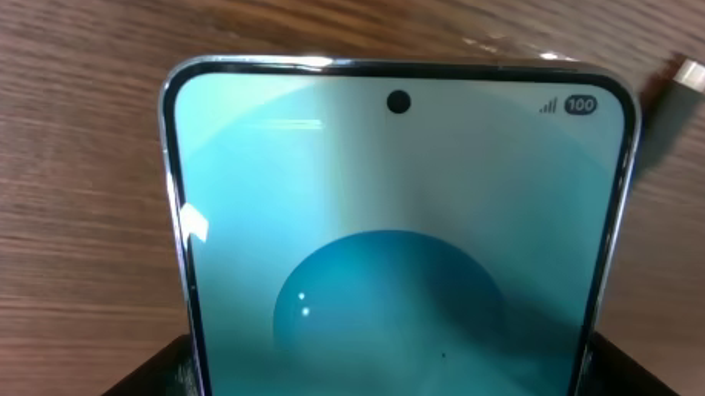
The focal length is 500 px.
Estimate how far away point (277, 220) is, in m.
0.089
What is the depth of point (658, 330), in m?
0.195
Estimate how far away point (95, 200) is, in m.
0.112
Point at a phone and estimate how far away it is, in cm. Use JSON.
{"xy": [398, 189], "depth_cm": 8.8}
